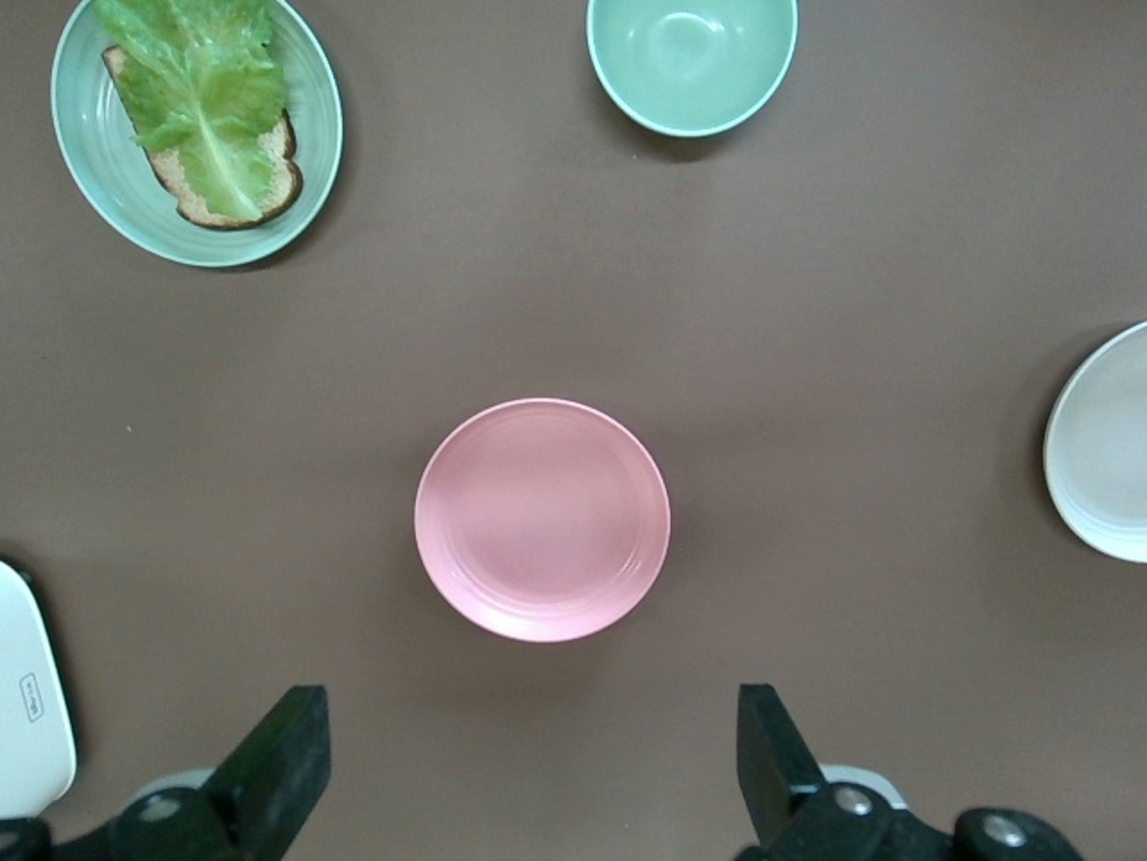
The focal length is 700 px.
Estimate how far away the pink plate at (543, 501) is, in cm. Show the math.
Actual span: about 19.7 cm
Edges: (416, 520), (669, 520)
Span in pixels = 669 - 416 = 253 px
Depth = focal length * actual span / span in pixels = 700 * 19.7 / 253 = 54.5 cm
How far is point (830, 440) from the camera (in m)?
0.549
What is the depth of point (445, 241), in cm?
51.8
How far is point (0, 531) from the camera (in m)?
0.564
